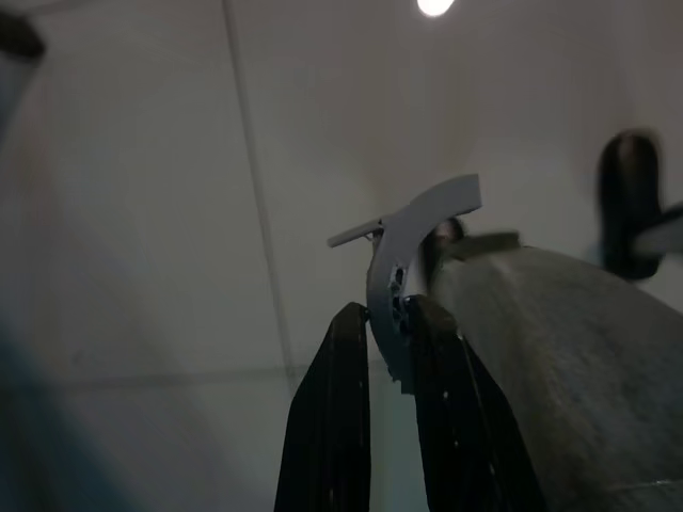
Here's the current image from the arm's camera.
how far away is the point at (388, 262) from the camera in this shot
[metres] 0.112m
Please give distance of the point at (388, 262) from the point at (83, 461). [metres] 1.018m
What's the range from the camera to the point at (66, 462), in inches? 34.3in
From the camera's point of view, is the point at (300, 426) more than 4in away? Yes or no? No
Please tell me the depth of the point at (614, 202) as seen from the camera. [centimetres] 59.0cm
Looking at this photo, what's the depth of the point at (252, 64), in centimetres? 60.4cm
